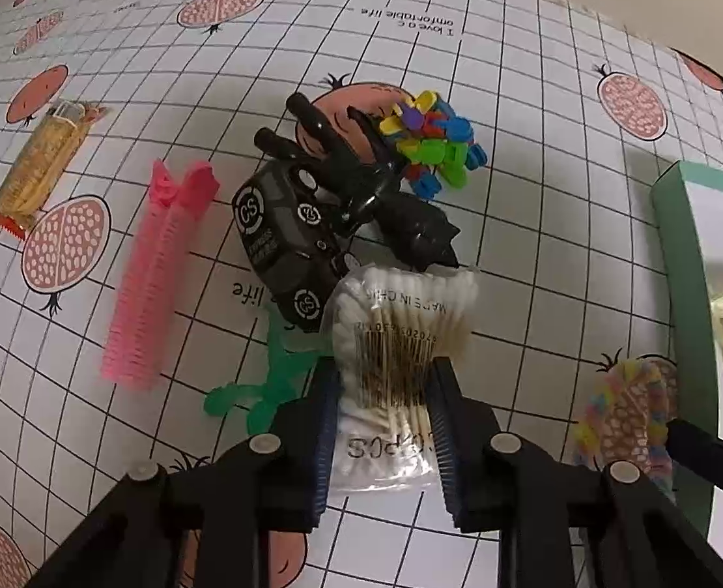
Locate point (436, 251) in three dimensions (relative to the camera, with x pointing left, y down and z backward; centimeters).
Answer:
(-3.0, -1.6, -15.6)

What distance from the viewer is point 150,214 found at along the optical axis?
15.9 cm

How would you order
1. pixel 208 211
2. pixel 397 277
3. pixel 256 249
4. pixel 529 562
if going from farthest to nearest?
pixel 208 211
pixel 256 249
pixel 397 277
pixel 529 562

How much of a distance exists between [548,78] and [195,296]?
9.76 inches

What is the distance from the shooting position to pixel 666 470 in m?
0.132

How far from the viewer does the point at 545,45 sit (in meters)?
0.225

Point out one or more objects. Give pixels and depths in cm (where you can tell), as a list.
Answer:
- black toy car [283, 235]: 14.5 cm
- snack pack [38, 163]
- pink ribbed roll [158, 275]: 15.3 cm

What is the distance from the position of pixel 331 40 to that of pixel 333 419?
0.230 m

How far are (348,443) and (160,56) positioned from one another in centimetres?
27.6

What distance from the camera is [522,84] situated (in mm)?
212

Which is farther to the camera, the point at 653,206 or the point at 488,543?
the point at 653,206

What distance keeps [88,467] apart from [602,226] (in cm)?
28.8

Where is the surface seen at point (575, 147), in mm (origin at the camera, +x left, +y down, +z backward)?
(-124, -84, -198)

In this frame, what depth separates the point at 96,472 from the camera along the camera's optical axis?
14.7 centimetres

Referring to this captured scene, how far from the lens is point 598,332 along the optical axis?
16.6cm

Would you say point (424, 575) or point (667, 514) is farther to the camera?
point (424, 575)

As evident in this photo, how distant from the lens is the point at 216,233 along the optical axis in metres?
0.182

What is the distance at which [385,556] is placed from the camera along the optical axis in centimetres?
14.0
